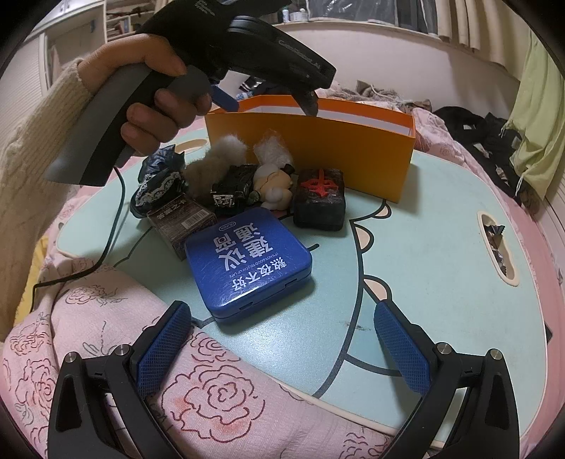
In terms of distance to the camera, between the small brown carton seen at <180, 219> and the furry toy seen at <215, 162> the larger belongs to the furry toy.
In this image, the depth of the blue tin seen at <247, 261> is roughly 0.127 meters.
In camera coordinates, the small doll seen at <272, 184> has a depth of 0.176 meters.
